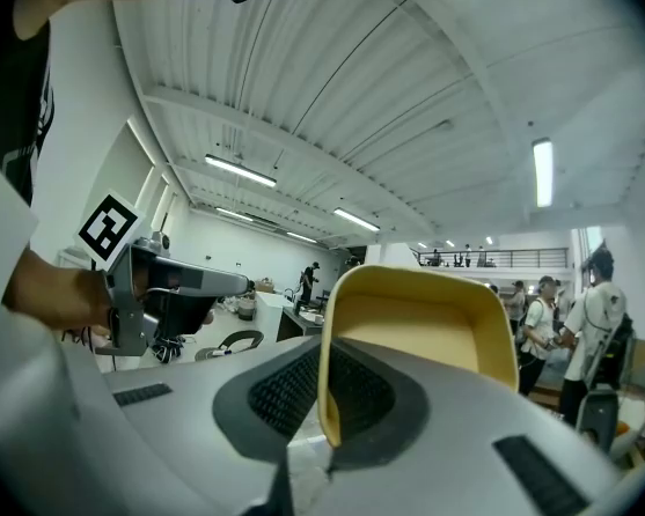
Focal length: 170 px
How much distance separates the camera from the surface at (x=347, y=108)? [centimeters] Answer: Around 138.6 cm
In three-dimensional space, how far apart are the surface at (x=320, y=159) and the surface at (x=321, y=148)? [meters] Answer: Around 0.153 m
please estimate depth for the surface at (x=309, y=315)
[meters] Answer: Around 2.110 m
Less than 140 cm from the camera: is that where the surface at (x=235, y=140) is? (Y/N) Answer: N
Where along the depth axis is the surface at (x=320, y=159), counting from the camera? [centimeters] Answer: Around 208.7 cm
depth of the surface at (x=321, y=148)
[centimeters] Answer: Around 207.1 cm
